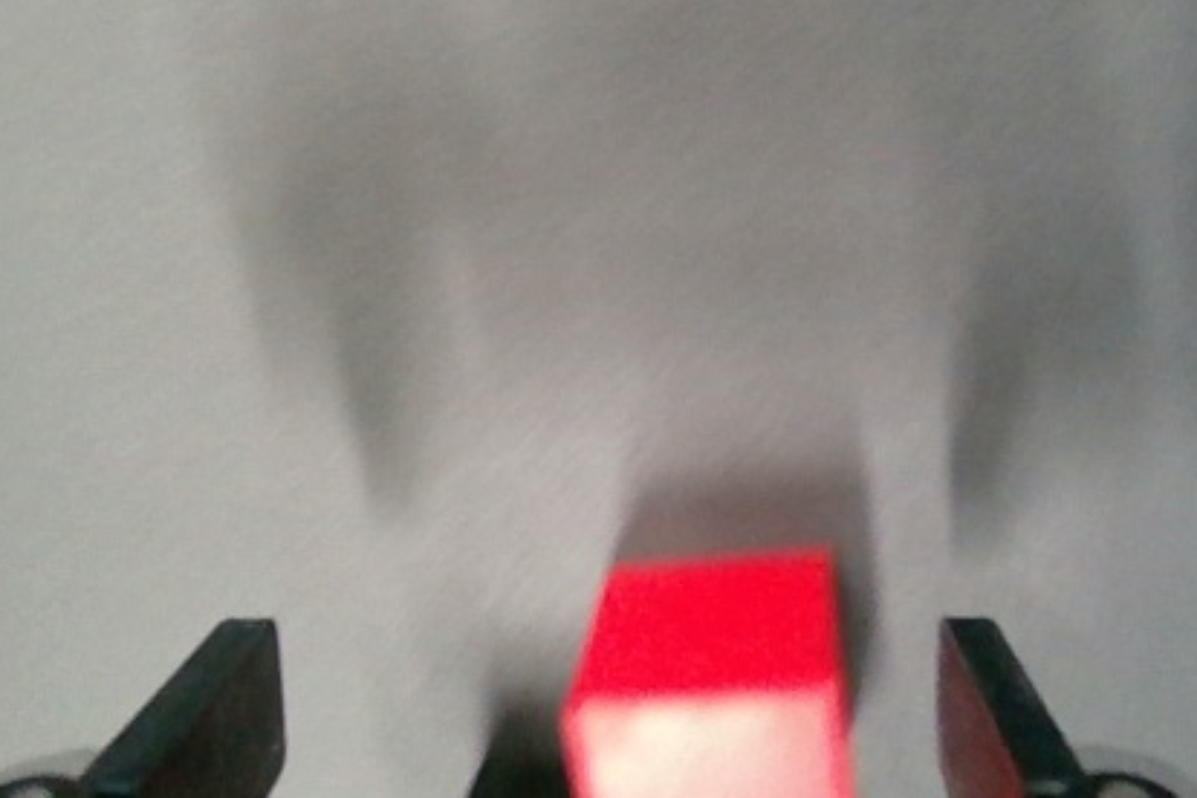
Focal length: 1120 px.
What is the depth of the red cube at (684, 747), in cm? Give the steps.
Actual size: about 3.6 cm
Edge pixels: (566, 755), (848, 736)
Apparent size = sqrt((848 - 566)^2 + (755 - 736)^2) = 283 px
Depth = focal length * actual size / apparent size = 1120 * 3.6 / 283 = 14.2 cm
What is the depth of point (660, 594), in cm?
16.3
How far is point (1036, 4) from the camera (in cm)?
14.8
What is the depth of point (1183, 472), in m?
0.160
